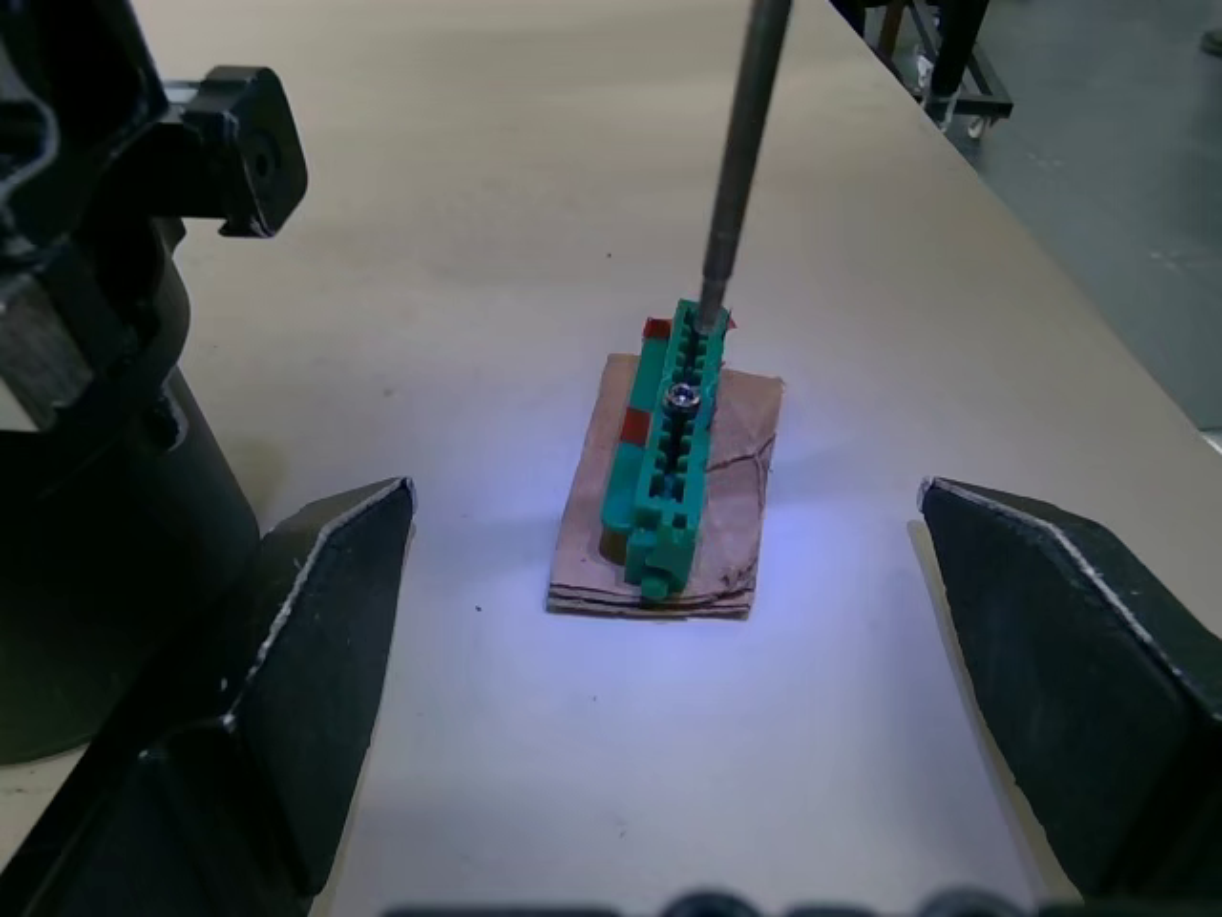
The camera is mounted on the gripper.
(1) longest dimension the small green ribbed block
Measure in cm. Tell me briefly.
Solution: About 3.9 centimeters.
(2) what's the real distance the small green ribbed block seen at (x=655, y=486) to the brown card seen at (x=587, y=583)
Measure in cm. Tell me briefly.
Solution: approx 1.6 centimeters
